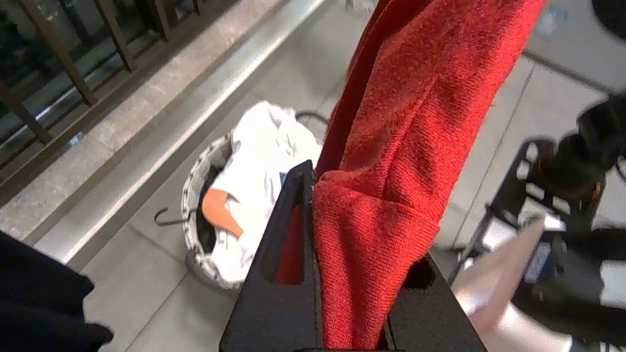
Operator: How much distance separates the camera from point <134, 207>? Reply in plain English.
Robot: About 1.056 m from the camera.
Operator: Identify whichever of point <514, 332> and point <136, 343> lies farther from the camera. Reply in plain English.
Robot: Point <136, 343> is more distant.
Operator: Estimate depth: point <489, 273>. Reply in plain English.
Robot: That's 0.437 m.
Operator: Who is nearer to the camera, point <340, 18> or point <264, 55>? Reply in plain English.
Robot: It looks like point <264, 55> is nearer.
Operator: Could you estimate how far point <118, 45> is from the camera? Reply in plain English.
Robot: 0.818 m.
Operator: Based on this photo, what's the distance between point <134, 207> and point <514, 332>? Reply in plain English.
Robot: Looks like 1.008 m.
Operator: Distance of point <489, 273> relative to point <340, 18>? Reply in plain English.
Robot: Roughly 1.300 m in a straight line.
